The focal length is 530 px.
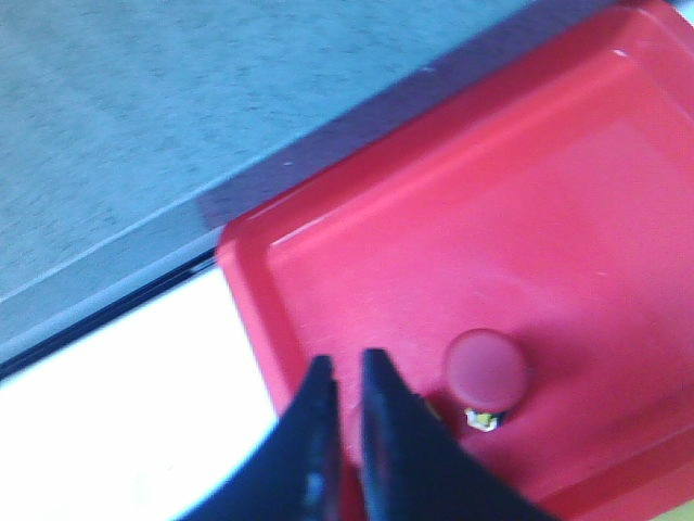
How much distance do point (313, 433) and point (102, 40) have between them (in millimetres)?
370

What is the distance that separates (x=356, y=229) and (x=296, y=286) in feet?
0.186

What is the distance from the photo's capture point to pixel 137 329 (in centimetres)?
39.2

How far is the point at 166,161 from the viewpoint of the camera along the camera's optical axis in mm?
315

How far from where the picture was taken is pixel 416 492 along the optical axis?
0.213 ft

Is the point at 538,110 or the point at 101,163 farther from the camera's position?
the point at 538,110

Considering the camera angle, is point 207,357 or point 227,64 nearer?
point 227,64

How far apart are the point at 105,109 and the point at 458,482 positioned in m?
0.344

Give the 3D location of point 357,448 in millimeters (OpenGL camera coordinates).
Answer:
(8, -118, -317)

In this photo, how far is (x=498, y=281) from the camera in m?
0.328

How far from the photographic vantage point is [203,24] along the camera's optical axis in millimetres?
344

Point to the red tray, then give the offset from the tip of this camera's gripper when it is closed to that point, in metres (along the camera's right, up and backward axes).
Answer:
(607, 175), offset (0.159, 0.077, -0.214)

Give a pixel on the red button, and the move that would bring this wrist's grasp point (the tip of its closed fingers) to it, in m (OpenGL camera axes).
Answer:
[488, 368], offset (0.062, -0.022, -0.124)

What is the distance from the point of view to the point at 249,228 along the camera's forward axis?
1.189 ft

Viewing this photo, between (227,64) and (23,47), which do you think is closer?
(227,64)

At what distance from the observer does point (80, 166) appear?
33.3 cm

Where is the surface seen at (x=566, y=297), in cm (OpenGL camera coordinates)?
(13.0, -2.9, -31.3)

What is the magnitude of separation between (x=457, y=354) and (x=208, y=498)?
0.639ft

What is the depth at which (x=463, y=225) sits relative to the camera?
1.139 ft
